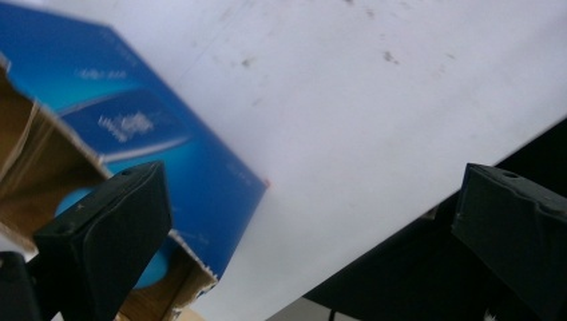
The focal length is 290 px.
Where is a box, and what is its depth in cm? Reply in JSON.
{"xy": [95, 119], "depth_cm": 19.3}
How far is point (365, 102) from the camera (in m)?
0.302
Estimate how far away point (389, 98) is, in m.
0.298
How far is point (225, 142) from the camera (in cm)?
33.2
